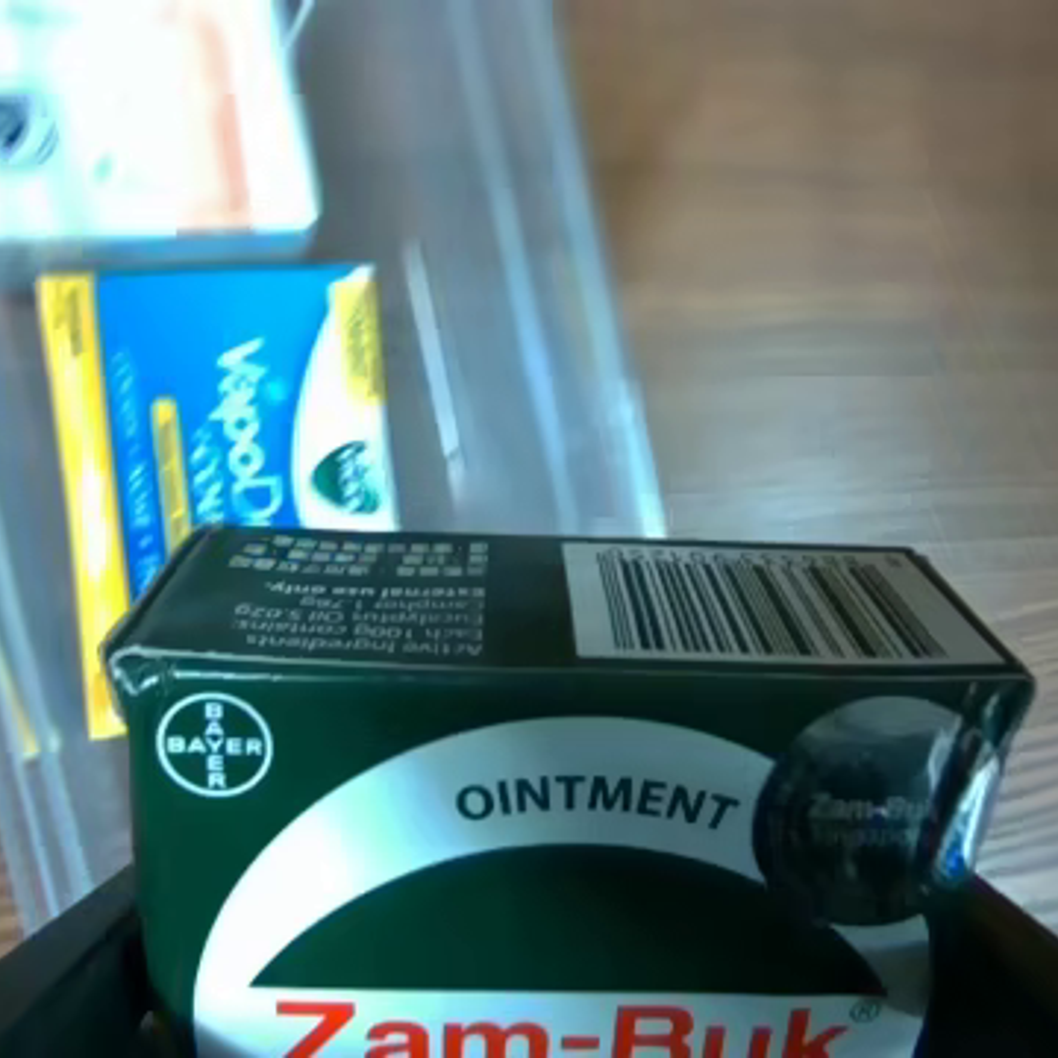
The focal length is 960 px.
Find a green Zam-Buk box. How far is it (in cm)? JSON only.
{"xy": [562, 783], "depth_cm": 6.3}
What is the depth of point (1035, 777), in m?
0.375
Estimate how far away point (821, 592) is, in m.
0.074
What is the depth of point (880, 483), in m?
0.354
